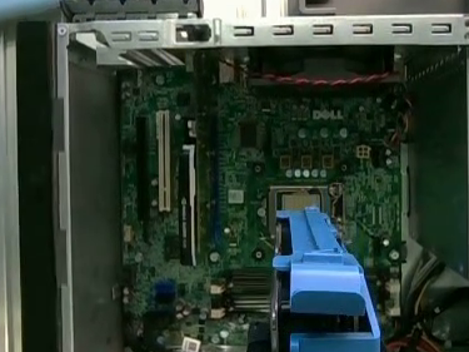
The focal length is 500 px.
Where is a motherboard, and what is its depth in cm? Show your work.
Position in the image: (224, 150)
Edges: (123, 209), (402, 209)
Size in pixels = 402 - 123 = 279 px
Real size ≈ 24.2 cm
Depth = focal length * real size / size in pixels = 500 * 24.2 / 279 = 43.4 cm
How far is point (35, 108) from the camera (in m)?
0.274
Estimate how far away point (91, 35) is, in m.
0.298
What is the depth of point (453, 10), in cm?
44.0
